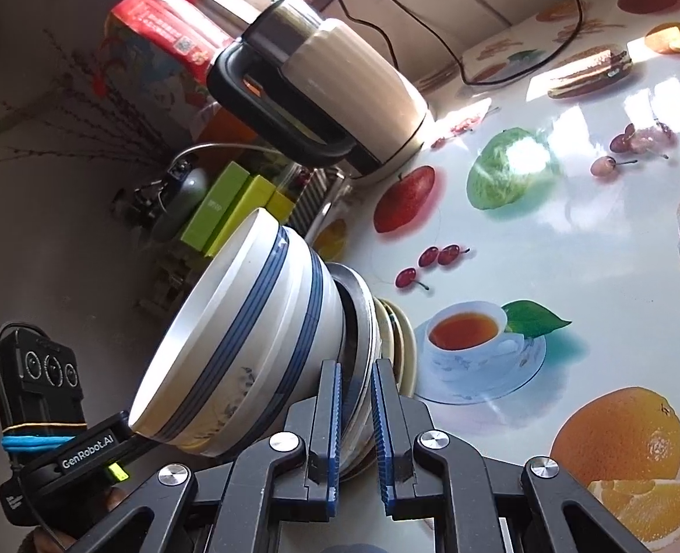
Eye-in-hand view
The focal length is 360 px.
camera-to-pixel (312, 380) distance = 11.6 centimetres.
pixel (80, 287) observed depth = 88.0 centimetres.
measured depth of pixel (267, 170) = 59.3 centimetres.
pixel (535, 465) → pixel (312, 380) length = 7.5 centimetres.
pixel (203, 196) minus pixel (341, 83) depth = 20.3 centimetres.
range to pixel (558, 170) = 20.7 centimetres.
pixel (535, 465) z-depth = 6.3 centimetres.
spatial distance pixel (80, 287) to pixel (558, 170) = 116.2 centimetres.
